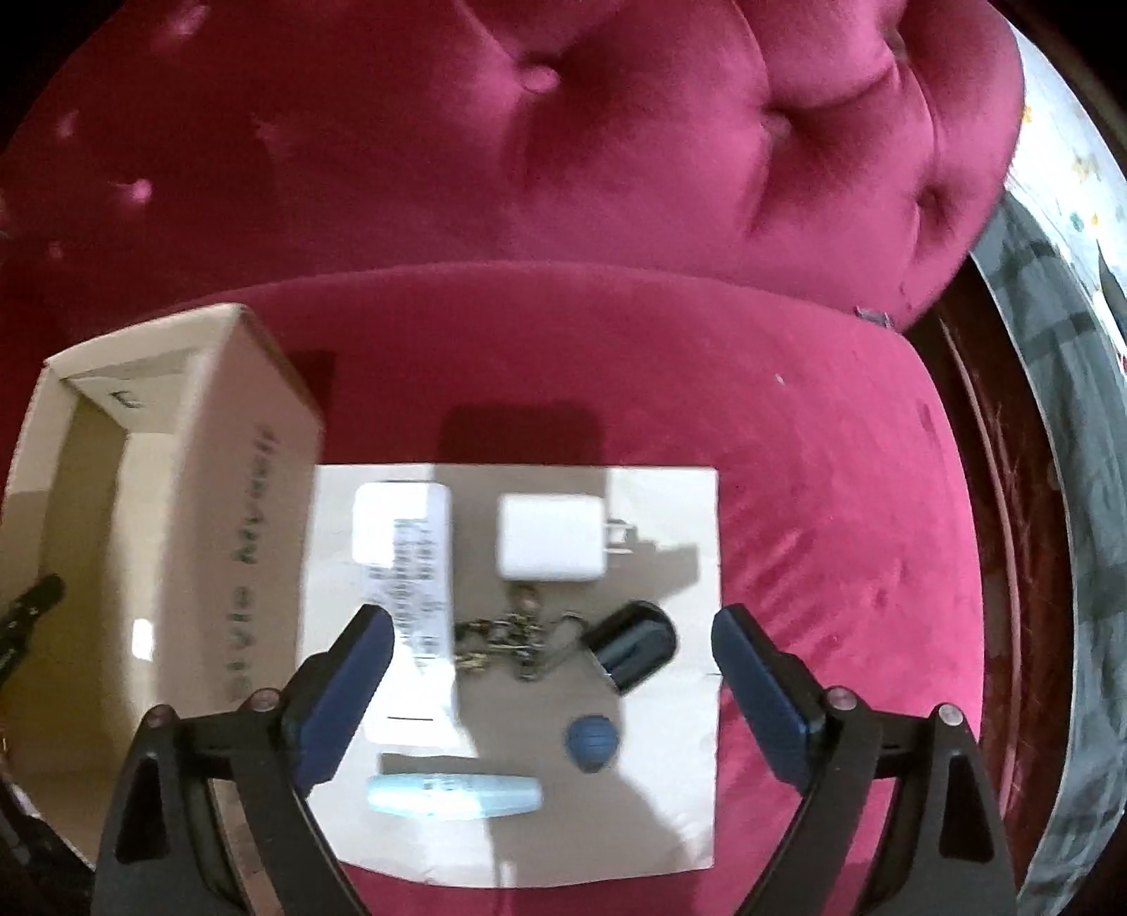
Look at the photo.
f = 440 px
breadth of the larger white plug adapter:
5.1 centimetres.
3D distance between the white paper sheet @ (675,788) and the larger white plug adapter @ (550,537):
15.5 centimetres.
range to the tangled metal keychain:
20.5 centimetres.
